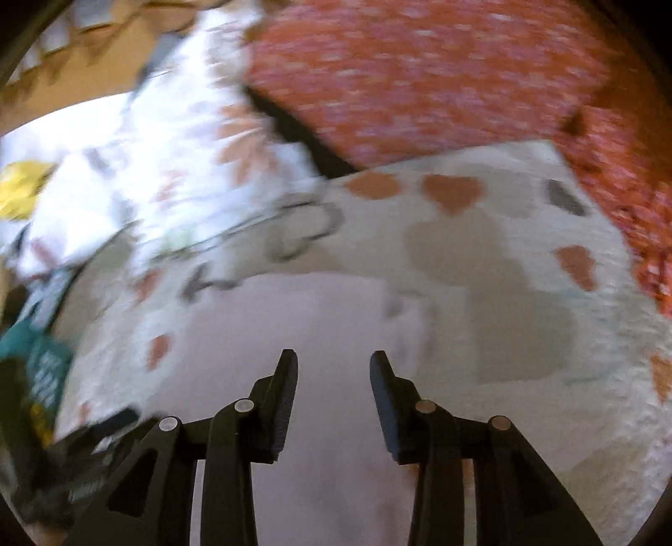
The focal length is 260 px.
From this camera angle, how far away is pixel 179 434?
0.060 m

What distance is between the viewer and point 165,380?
0.267 meters

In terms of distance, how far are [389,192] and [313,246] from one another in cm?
12.9

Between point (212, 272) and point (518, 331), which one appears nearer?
point (518, 331)

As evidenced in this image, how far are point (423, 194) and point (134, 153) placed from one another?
0.525 meters

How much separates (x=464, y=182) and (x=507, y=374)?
247 mm

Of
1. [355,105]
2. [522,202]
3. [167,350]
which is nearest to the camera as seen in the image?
[522,202]

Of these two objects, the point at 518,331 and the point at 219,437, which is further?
the point at 518,331

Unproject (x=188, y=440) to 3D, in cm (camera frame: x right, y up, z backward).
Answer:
(-4.6, -4.9, -6.3)

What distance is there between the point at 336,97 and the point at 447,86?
0.596 feet

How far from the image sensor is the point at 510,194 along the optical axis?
250 mm

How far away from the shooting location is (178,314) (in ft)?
1.104

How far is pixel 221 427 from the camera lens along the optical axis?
0.064 meters

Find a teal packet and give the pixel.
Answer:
[42, 373]

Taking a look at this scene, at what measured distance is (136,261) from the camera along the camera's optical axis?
44.0 cm

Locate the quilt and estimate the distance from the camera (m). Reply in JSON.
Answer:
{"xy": [504, 261], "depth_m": 0.212}

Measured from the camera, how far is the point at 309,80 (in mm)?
306

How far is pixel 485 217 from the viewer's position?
0.808 ft

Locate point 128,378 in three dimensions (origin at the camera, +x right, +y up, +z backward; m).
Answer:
(-0.322, -0.142, -0.296)
